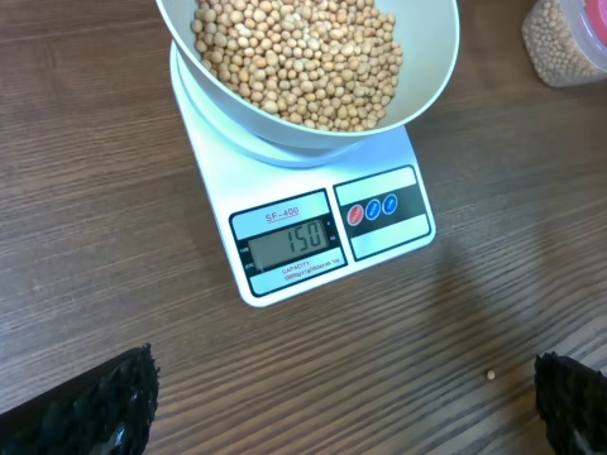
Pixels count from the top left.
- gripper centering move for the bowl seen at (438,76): Right 2 inches and up 2 inches.
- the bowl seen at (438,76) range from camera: 9 inches.
